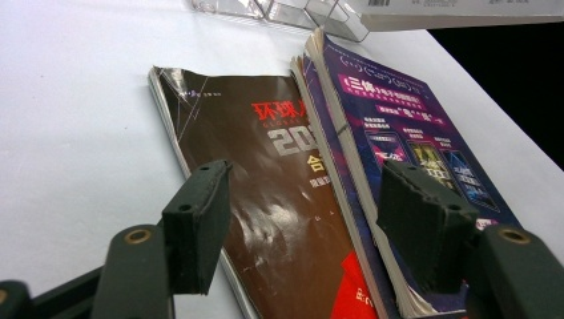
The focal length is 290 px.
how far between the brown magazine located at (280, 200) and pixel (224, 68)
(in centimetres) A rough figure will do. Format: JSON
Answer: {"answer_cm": 13}
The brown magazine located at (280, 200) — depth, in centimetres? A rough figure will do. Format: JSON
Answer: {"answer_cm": 18}
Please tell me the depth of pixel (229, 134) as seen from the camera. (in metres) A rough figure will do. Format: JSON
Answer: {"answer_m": 0.19}
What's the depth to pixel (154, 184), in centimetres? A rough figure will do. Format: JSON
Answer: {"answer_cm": 16}
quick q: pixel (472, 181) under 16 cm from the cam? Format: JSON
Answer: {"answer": false}
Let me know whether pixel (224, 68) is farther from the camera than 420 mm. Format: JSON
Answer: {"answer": false}
